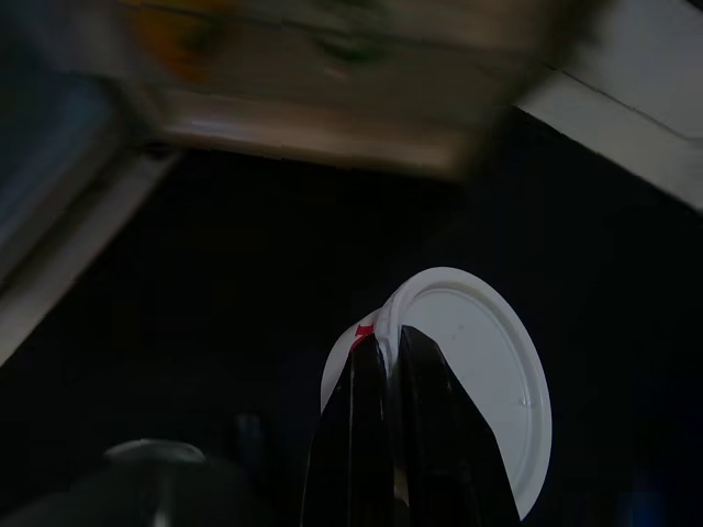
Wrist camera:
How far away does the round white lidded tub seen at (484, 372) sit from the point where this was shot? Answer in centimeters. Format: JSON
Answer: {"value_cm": 14.1}
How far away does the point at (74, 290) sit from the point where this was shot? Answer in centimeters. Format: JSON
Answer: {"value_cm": 69.3}
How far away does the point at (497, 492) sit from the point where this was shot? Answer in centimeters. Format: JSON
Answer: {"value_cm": 6.3}
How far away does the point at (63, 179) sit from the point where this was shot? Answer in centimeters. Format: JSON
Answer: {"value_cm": 67.3}
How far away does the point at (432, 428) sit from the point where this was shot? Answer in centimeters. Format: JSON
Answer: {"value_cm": 7.1}
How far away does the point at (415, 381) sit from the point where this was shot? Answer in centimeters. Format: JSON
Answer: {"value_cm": 8.1}
